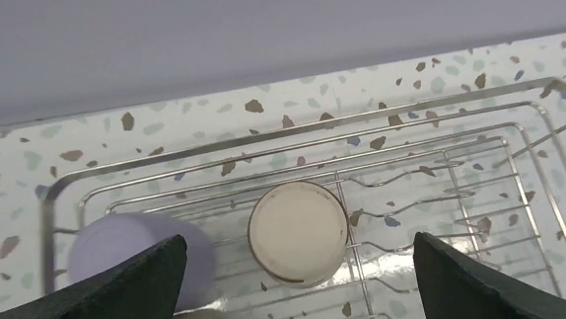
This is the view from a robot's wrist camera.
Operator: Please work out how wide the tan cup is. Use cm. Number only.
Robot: 6.7
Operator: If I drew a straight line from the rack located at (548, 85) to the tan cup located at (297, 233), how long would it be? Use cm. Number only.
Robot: 23.1
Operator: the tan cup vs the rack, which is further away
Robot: rack
